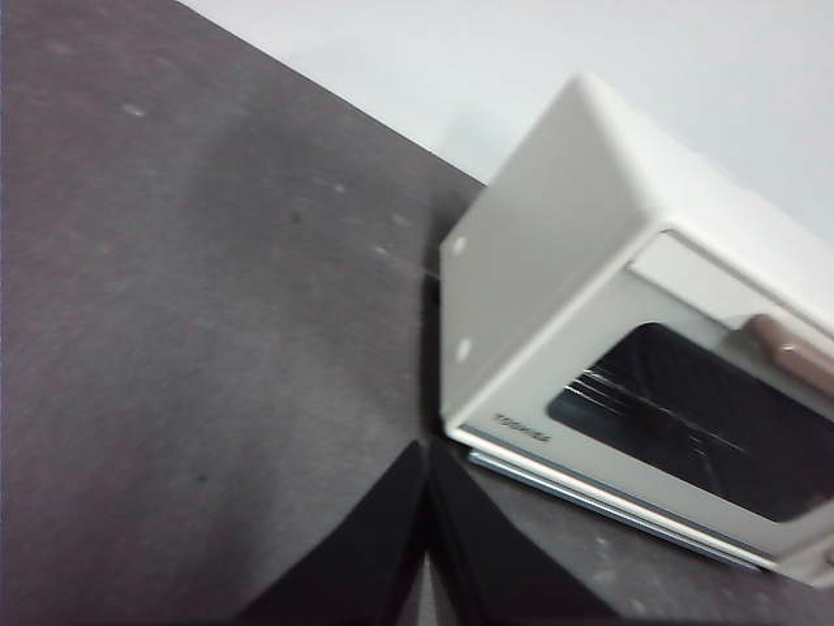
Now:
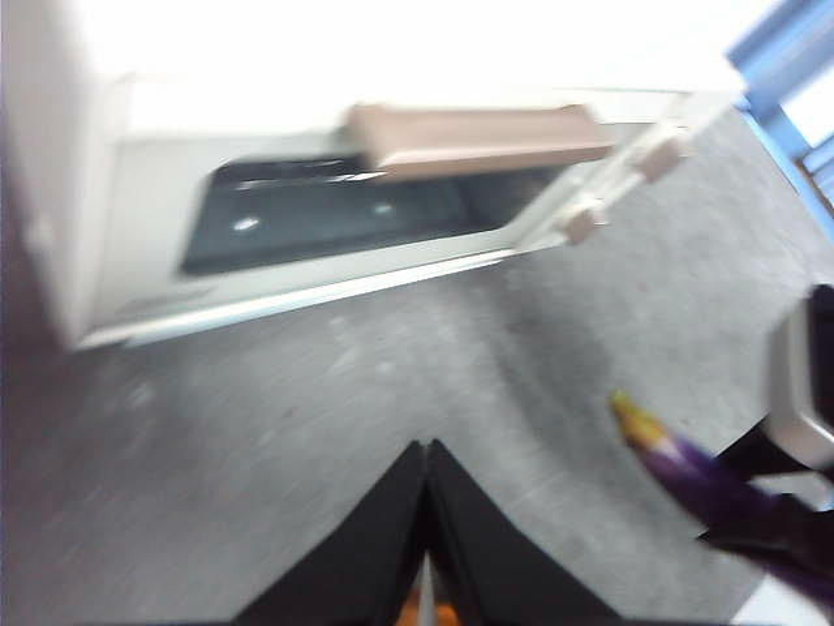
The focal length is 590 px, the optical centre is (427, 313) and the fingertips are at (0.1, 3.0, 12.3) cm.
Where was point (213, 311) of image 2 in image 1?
[532, 463]
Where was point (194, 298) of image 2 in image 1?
[534, 439]
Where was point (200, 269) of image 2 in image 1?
[557, 413]
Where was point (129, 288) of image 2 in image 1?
[512, 403]
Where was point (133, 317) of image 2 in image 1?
[487, 433]
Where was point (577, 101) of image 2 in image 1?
out of view
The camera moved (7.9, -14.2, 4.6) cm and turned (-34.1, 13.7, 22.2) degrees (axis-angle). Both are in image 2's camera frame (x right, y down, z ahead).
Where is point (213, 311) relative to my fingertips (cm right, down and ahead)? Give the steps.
Same point in image 1: (532, 463)
Lens distortion: small
With the camera's turn undone = (532, 463) rotated by (34.1, -13.7, -22.2) degrees = (369, 83)
Disparity in y = 83 - 311 = -228 px
Pixels from centre = 83 - 313 = -230 px
Depth = (focal length * move down - pixels from centre * move ahead) / disparity = (590 * (-14.2) - (-230) * 4.6) / (-228) = (-8378 - (-1058)) / (-228) = -7320 / (-228) = 32.1 cm
Right of the camera = (x - centre x) * depth / focal length = (213 - 427) * 32.1 / 590 = -11.6 cm
Down from the camera = (y - centre y) * depth / focal length = (311 - 313) * 32.1 / 590 = -0.1 cm
Offset = (right, down, depth) - fingertips = (-11.6, -0.1, 32.1) - (0.1, 3.0, 12.3) = (-11.7, -3.1, 19.8) cm
Between the fingers? no
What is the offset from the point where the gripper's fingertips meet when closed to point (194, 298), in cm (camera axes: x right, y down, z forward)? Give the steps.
Same point in image 1: (534, 439)
Lens distortion: small
With the camera's turn undone = (534, 439) rotated by (34.1, -13.7, -22.2) degrees = (363, 57)
Disparity in y = 57 - 298 = -241 px
Pixels from centre = 57 - 313 = -256 px
Depth = (focal length * move down - pixels from centre * move ahead) / disparity = (590 * (-14.2) - (-256) * 4.6) / (-241) = (-8378 - (-1177.6)) / (-241) = -7200.4 / (-241) = 29.9 cm
Right of the camera = (x - centre x) * depth / focal length = (194 - 427) * 29.9 / 590 = -11.8 cm
Down from the camera = (y - centre y) * depth / focal length = (298 - 313) * 29.9 / 590 = -0.8 cm
Offset = (right, down, depth) - fingertips = (-11.8, -0.8, 29.9) - (0.1, 3.0, 12.3) = (-11.9, -3.8, 17.6) cm
Between the fingers? no
